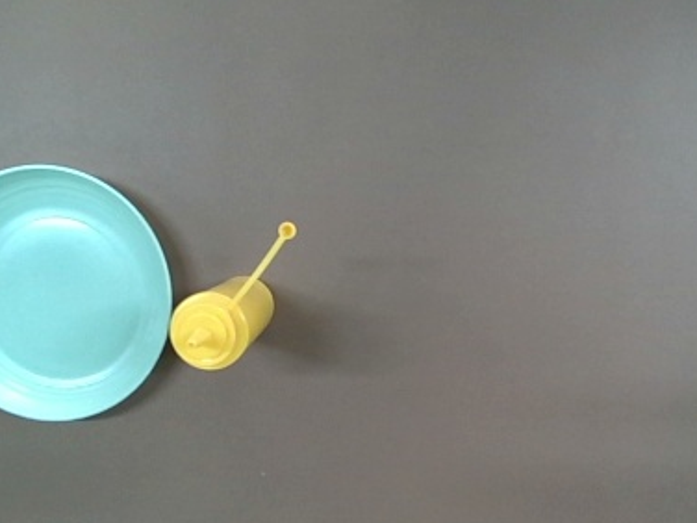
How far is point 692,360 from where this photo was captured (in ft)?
1.833

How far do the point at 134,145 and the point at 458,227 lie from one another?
260mm

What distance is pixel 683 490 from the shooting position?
0.564 metres

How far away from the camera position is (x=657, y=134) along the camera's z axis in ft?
1.812

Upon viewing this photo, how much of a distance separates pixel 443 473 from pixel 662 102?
1.088 feet

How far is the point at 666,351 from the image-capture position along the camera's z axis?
22.01 inches

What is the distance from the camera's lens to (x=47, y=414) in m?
0.557

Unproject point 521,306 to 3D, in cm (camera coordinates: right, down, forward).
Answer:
(13.5, 3.6, 56.1)

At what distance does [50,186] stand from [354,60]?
9.95 inches

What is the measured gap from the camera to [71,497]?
1.918 feet

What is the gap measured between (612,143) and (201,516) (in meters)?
0.442

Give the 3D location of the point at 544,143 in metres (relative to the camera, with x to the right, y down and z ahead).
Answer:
(0.148, -0.088, 0.555)

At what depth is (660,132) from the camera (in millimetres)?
552

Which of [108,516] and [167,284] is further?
[108,516]

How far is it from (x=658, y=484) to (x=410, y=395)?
21.4 centimetres

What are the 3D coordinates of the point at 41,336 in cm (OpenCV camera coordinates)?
(-24.8, 6.1, 57.2)

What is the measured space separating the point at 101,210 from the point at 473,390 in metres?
0.324

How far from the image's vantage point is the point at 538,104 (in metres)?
0.555

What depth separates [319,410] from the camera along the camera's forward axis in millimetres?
572
